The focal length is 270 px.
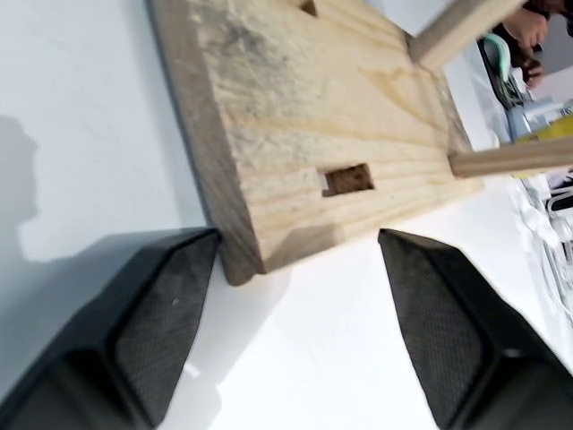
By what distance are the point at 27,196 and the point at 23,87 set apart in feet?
0.101

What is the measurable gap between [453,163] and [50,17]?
22.9 centimetres

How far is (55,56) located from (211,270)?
0.078 metres

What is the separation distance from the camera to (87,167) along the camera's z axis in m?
0.077

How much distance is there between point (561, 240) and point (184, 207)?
836mm

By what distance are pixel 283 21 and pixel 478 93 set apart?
478 mm

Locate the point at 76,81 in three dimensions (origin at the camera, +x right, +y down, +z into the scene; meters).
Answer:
(-0.063, -0.044, 0.080)

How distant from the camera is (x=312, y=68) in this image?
0.386 feet

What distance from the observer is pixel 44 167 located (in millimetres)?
71

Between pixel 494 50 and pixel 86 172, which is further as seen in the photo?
pixel 494 50

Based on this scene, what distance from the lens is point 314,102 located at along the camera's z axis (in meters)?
0.114

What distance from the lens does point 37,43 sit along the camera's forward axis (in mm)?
76

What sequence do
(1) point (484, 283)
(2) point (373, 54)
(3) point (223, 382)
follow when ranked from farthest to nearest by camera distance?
(2) point (373, 54), (3) point (223, 382), (1) point (484, 283)

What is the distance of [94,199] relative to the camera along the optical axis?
7.7cm

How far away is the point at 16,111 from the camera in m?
0.070

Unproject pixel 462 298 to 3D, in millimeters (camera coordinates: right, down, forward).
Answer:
(36, 15, 58)

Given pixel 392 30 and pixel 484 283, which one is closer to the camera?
pixel 484 283

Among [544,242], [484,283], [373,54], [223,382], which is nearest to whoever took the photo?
[484,283]

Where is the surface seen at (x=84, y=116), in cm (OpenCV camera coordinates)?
(-6.0, -3.3, 7.9)

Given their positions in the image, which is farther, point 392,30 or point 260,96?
point 392,30

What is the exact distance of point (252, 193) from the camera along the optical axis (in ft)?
0.280

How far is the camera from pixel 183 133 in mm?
99

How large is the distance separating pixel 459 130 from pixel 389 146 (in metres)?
0.130
